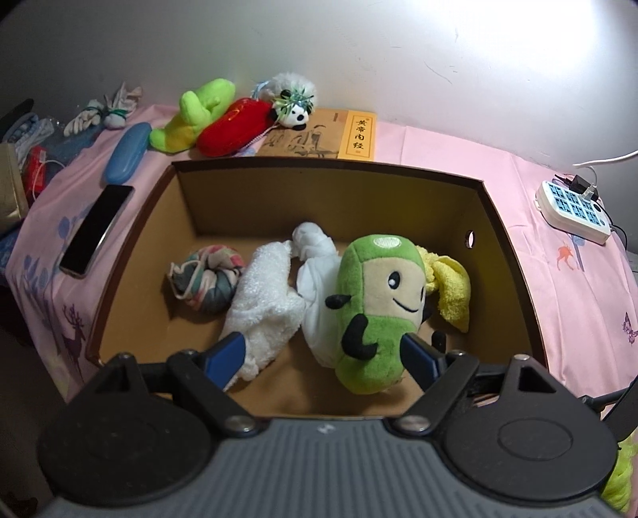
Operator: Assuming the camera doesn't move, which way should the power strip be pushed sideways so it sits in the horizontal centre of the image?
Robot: left
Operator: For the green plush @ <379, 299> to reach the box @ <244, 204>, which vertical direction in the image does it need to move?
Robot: up
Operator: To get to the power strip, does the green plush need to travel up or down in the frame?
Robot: up
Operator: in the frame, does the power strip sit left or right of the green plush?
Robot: right
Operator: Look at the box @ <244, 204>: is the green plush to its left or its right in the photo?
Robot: right
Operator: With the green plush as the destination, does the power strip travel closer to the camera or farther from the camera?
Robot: closer
